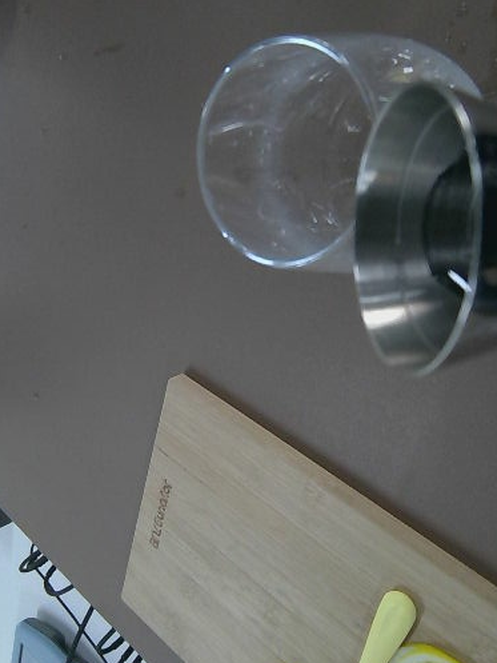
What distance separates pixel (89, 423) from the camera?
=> 58.8 cm
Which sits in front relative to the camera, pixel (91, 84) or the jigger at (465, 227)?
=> The jigger at (465, 227)
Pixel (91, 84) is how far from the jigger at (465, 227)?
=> 40.3 cm
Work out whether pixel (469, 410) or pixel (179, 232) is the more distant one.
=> Pixel (179, 232)
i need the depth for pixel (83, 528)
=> 62.9 cm
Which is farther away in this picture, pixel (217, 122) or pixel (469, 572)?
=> Pixel (469, 572)
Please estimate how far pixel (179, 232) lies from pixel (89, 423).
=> 22.2 cm
